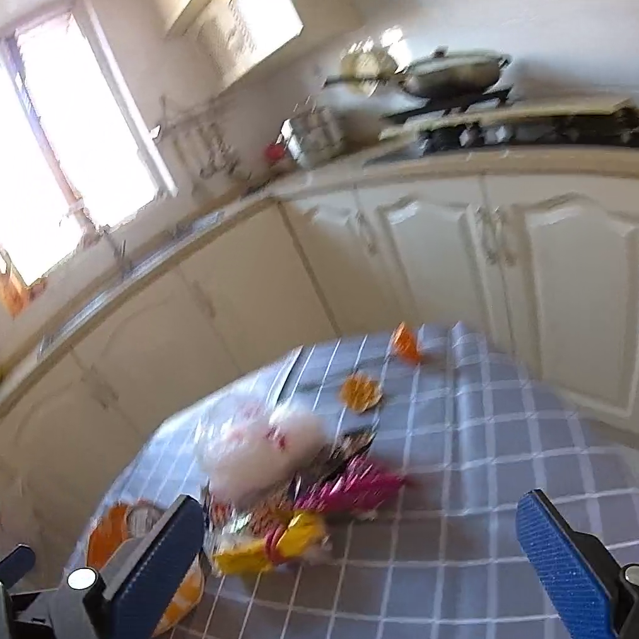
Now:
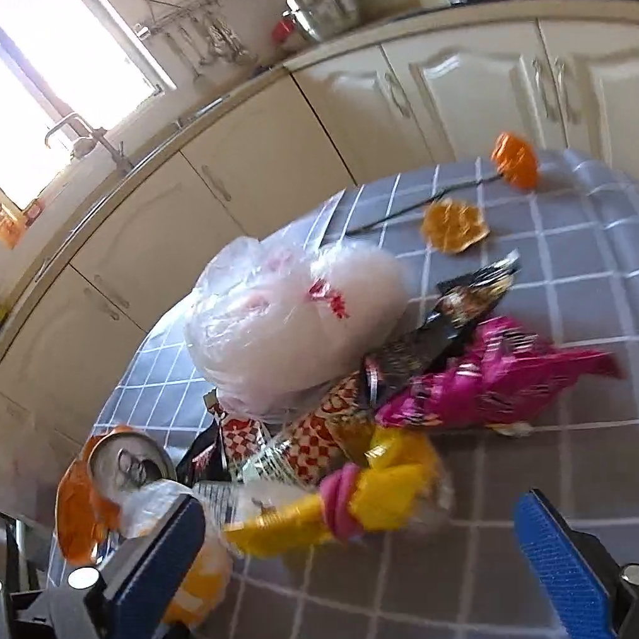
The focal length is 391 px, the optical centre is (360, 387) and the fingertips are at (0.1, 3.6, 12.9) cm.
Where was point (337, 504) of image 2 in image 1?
[271, 544]
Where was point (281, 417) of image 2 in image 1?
[247, 503]
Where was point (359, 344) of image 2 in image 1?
[294, 465]
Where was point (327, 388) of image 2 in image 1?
[273, 489]
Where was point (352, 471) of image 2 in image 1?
[281, 529]
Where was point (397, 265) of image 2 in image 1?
[319, 422]
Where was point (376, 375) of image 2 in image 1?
[300, 482]
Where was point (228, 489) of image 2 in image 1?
[215, 536]
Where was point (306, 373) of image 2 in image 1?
[262, 479]
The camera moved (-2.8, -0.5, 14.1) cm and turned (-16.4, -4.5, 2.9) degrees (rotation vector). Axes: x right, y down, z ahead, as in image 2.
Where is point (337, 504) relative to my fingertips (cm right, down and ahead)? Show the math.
In image 1: (271, 544)
Lens distortion: too large to triangulate
Depth by eye ≈ 12.4 cm
Right of the camera ≈ -0.8 cm
Down from the camera ≈ 3.9 cm
Offset = (right, down, depth) - fingertips = (-0.8, 3.9, 12.4) - (0.1, 3.6, 12.9) = (-0.9, 0.3, -0.5) cm
Between the fingers? yes
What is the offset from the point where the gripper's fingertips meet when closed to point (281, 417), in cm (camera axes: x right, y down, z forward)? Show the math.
In image 1: (247, 503)
Lens distortion: too large to triangulate
Depth by eye ≈ 18.7 cm
Right of the camera = (x - centre x) * depth / focal length = (281 - 360) * 18.7 / 391 = -3.8 cm
Down from the camera = (y - centre y) * depth / focal length = (417 - 387) * 18.7 / 391 = 1.4 cm
Offset = (right, down, depth) - fingertips = (-3.8, 1.4, 18.7) - (0.1, 3.6, 12.9) = (-3.9, -2.2, 5.8) cm
Between the fingers? no
